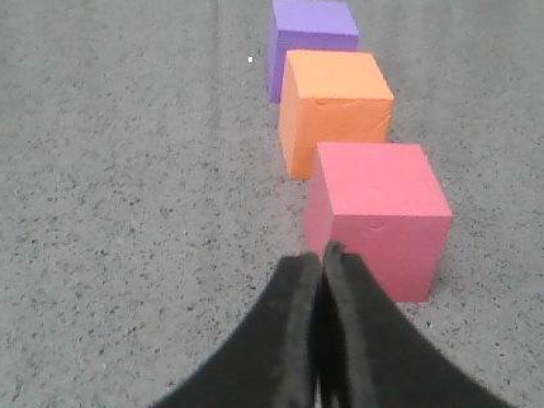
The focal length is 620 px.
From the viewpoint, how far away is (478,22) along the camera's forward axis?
637 millimetres

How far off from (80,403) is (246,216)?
0.456 feet

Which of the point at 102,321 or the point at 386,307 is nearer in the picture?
the point at 386,307

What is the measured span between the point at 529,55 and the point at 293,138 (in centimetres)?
32.8

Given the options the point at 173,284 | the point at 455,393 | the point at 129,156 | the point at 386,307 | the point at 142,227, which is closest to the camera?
the point at 455,393

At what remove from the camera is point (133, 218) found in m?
0.364

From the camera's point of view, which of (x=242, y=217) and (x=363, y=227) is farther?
(x=242, y=217)

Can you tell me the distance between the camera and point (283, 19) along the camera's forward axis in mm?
450

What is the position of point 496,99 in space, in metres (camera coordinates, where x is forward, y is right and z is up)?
(0.514, 0.190, 0.088)

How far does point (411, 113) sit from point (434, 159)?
0.060 m

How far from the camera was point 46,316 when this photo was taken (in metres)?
0.309

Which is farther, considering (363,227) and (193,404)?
(363,227)

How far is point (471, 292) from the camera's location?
1.124 ft

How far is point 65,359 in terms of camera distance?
29.2cm

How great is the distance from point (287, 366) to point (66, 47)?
1.595ft

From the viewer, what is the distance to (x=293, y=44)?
1.465 feet

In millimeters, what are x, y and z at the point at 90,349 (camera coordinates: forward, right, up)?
(297, -81, -65)

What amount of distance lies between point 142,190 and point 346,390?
322 millimetres

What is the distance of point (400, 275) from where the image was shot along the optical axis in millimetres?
318

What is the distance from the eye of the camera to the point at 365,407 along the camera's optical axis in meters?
0.066

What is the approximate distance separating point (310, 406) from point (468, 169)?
38.3 cm

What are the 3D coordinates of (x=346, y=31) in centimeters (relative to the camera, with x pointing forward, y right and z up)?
(44.5, 5.4, 12.6)

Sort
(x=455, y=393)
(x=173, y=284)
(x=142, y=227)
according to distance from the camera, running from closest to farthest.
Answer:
1. (x=455, y=393)
2. (x=173, y=284)
3. (x=142, y=227)
